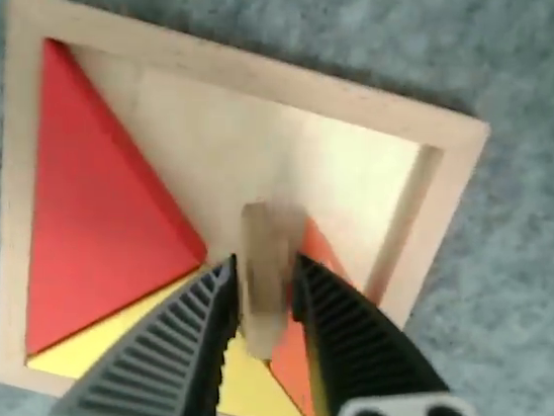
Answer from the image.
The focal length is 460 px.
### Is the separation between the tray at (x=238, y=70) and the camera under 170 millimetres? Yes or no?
Yes.

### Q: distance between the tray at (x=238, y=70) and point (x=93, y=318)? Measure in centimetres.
8.6 centimetres.

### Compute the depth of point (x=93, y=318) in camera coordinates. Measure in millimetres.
139 millimetres.

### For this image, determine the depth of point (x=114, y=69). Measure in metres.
0.117 metres.

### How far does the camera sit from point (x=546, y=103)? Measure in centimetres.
11.9 centimetres.

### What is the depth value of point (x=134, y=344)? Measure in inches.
3.6 inches.

